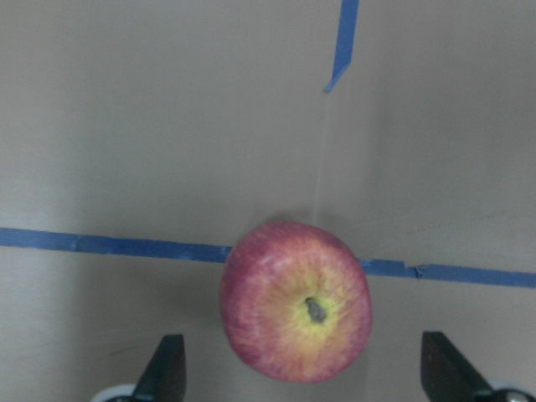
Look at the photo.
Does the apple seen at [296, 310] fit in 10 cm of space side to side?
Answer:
yes
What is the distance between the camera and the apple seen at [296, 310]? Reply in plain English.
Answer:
The apple seen at [296, 310] appears at a camera distance of 16.5 cm.
